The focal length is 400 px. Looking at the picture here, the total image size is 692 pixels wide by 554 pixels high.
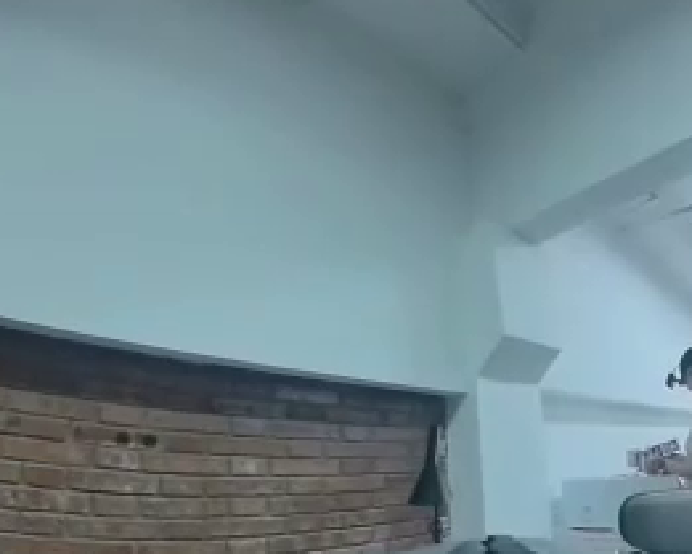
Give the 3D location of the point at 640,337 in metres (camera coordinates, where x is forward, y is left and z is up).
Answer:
(2.553, -2.281, -0.429)

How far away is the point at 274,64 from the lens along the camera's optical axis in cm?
160.6

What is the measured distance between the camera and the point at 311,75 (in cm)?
169.1

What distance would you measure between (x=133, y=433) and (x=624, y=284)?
128.39 inches

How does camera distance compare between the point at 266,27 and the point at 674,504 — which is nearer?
the point at 674,504

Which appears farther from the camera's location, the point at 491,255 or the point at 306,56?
the point at 306,56

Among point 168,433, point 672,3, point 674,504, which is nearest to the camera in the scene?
point 674,504

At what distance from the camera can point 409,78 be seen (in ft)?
6.712

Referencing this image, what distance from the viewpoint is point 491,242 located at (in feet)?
5.254

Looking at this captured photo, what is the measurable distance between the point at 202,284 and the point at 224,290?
6.1cm

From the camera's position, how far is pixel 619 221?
278.6 cm

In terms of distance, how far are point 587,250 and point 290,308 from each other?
226.8 centimetres

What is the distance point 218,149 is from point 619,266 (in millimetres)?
2968

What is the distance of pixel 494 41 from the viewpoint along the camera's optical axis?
6.230 feet

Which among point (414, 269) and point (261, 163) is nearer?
point (261, 163)

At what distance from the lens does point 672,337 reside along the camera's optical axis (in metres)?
2.987

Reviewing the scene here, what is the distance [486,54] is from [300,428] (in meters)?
2.023

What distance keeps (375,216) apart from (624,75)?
1.177 metres

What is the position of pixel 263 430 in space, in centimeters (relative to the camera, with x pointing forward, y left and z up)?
(122.2, 27.0, -46.3)

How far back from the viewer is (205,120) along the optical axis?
4.481 feet

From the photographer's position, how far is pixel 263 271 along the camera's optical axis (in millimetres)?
1274

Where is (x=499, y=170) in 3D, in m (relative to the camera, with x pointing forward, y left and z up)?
(1.794, -0.695, 0.521)

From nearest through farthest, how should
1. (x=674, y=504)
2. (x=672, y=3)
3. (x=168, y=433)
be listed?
1. (x=674, y=504)
2. (x=168, y=433)
3. (x=672, y=3)
